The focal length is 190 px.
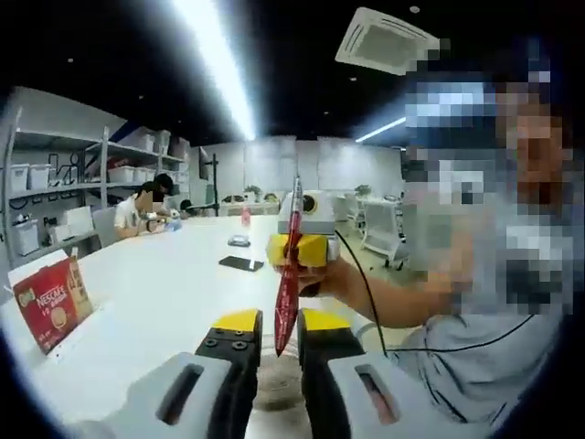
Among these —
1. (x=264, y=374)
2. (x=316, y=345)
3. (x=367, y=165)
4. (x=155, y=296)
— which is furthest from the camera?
(x=367, y=165)

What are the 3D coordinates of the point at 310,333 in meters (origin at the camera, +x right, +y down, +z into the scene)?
(0.012, 0.053, 0.080)

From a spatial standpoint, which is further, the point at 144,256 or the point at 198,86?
the point at 198,86

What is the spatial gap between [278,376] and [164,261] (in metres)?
0.78

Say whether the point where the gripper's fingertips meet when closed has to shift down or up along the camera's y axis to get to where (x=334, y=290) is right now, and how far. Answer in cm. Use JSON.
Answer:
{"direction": "down", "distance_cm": 5.9}

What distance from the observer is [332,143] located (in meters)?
4.55

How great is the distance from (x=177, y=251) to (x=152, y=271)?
0.28m

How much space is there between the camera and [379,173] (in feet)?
14.65

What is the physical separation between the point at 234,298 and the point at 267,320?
0.14 metres

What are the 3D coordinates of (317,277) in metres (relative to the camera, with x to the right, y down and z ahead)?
(0.046, 0.081, 0.270)

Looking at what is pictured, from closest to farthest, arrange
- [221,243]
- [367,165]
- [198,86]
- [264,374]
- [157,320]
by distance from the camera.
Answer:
1. [264,374]
2. [157,320]
3. [221,243]
4. [198,86]
5. [367,165]

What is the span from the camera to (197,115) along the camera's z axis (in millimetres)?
3017

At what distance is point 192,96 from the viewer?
233.6cm

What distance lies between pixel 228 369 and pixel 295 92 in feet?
10.90

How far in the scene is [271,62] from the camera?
1814 millimetres

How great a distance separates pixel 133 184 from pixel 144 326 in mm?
2642

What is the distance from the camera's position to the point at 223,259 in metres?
0.84

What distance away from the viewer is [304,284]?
26.9 cm

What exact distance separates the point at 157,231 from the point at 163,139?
2307mm

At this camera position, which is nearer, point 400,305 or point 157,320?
point 400,305

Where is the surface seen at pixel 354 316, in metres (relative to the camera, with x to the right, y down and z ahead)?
(0.160, 0.223, 0.394)

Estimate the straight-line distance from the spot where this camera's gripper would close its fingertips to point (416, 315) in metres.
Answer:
0.31

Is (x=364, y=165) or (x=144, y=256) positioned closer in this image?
(x=144, y=256)

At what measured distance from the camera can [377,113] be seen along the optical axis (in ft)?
9.68

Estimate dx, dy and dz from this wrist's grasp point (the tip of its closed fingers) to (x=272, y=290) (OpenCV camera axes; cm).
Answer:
(-3.7, 15.7, 43.5)

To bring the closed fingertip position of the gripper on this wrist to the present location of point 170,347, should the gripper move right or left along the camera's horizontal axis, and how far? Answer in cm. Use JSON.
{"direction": "left", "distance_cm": 23.2}

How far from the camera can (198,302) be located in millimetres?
473
